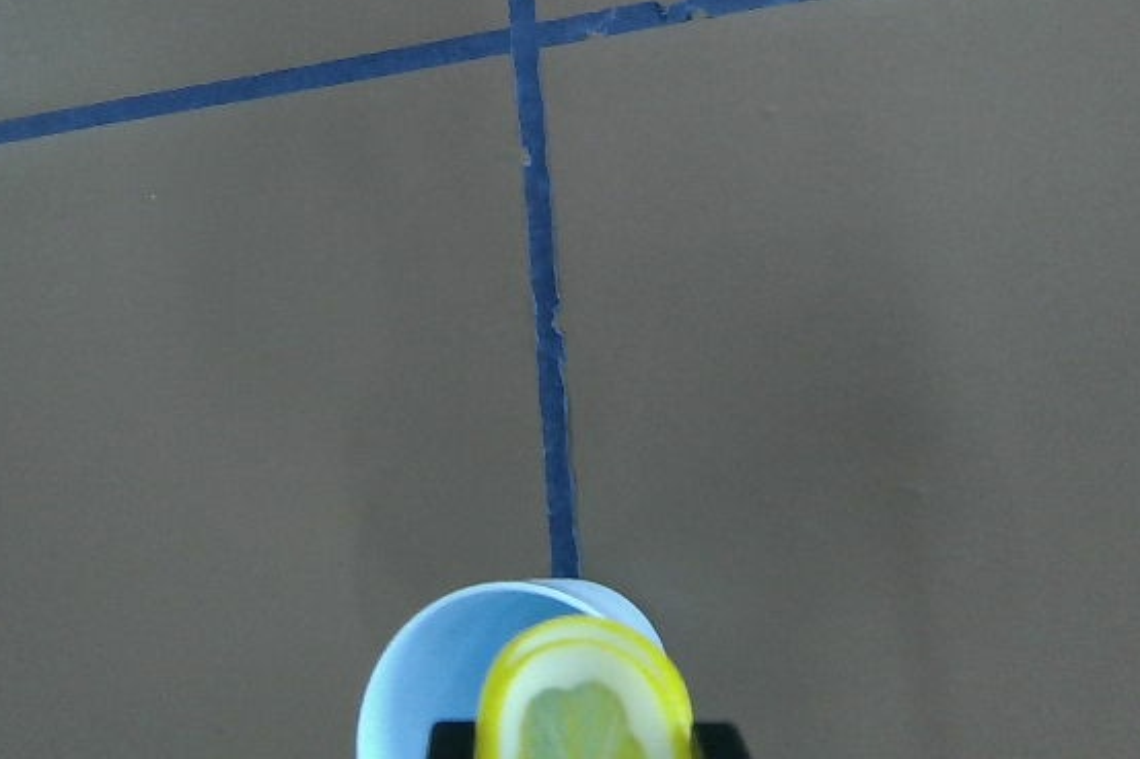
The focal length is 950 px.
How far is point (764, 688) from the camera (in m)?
0.283
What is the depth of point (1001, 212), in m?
0.290
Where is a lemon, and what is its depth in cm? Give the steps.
Pixel: (577, 688)
Edge pixels: (484, 687), (684, 687)
Apparent span = 684 - 484 = 200 px
Real span ≈ 3.3 cm
Depth = focal length · real span / apparent span = 950 · 3.3 / 200 = 15.7 cm
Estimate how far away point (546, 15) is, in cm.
34.0
